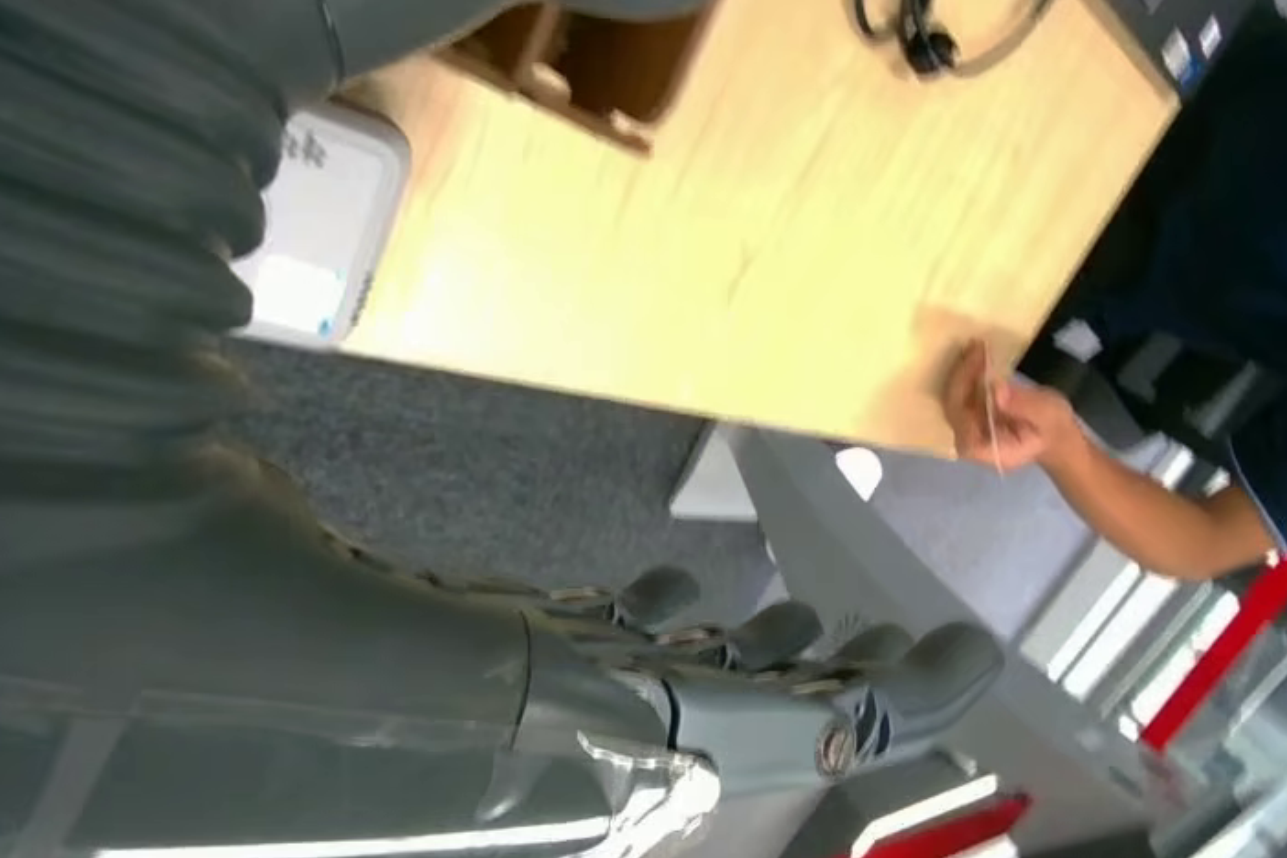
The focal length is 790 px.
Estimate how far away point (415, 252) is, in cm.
31.3
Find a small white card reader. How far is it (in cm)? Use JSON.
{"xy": [319, 224], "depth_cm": 26.0}
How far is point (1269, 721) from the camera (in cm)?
269.4
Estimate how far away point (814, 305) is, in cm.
44.8
